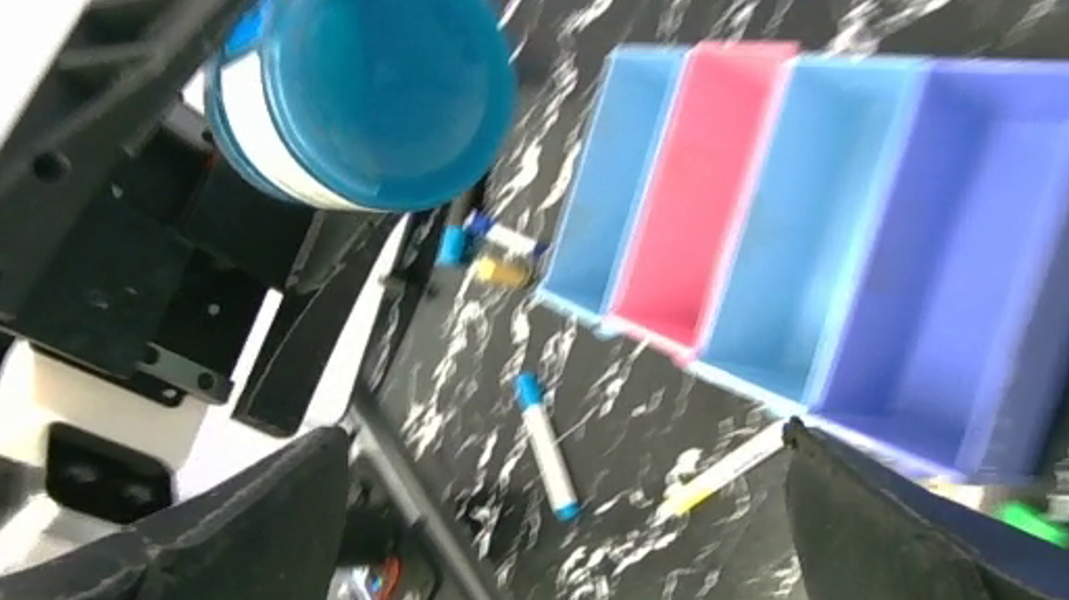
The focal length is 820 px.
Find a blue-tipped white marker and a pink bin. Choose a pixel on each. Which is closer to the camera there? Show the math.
Blue-tipped white marker: pixel (542, 438), depth: about 62.7 cm
Pink bin: pixel (732, 90), depth: about 45.7 cm
Comparison: 45.7 < 62.7
Closer to the camera: pink bin
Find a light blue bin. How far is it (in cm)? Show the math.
Pixel: (638, 84)
Edges: (568, 314), (650, 47)
Size in the image = sqrt((650 - 568)^2 + (314 - 47)^2) = 279 px
True size: about 17.0 cm
Depth = focal length * true size / size in the image = 820 * 17.0 / 279 = 50.0 cm
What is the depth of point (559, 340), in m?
0.64
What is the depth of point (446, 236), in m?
0.75
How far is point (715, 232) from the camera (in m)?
0.48
